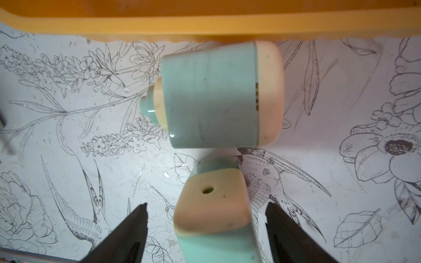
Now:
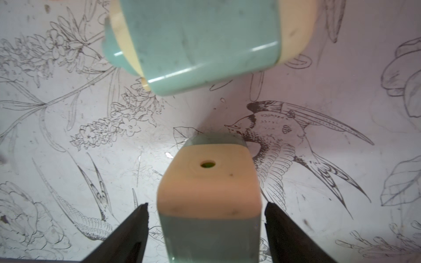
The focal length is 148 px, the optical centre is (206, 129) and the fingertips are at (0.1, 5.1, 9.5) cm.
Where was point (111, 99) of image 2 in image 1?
[126, 120]
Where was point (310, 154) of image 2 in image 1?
[282, 195]
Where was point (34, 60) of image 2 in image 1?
[66, 76]
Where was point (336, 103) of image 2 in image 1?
[306, 159]
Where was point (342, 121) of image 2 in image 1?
[309, 174]
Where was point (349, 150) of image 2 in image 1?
[312, 197]
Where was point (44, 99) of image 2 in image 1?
[67, 108]
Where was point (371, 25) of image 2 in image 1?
[334, 109]
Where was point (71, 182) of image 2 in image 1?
[73, 183]
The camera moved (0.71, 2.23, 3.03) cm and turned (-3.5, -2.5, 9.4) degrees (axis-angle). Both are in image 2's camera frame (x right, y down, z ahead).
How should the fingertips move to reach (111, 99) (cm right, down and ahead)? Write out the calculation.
In image 1: (126, 120)
Lens distortion: small
Without the rotation = (126, 120) rotated by (3.5, 2.5, -9.4) degrees = (133, 124)
Shift in y = 124 − 99 = 25 px
Pixels from centre = 124 − 129 = -5 px
Depth = (focal length × move down − pixels from centre × move ahead) ÷ shift = (148 × 2.23 − (-5) × 3.03) ÷ 25 = (330.04 − (-15.15)) ÷ 25 = 345.19 ÷ 25 = 13.8 cm
Right of the camera ≈ -8.9 cm
Down from the camera ≈ -2.5 cm
Offset = (right, down, depth) − fingertips = (-8.9, -2.5, 13.8) − (0.1, 5.1, 9.5) = (-9.0, -7.6, 4.3) cm
Between the fingers? no
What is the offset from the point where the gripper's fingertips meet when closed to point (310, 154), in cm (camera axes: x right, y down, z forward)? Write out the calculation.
In image 1: (282, 195)
Lens distortion: small, but non-square pixels can throw off triangulation
Depth ≈ 13.5 cm
Right of the camera ≈ 9.4 cm
Down from the camera ≈ 2.1 cm
Offset = (right, down, depth) − fingertips = (9.4, 2.1, 13.5) − (0.1, 5.1, 9.5) = (9.3, -3.0, 4.0) cm
Between the fingers? no
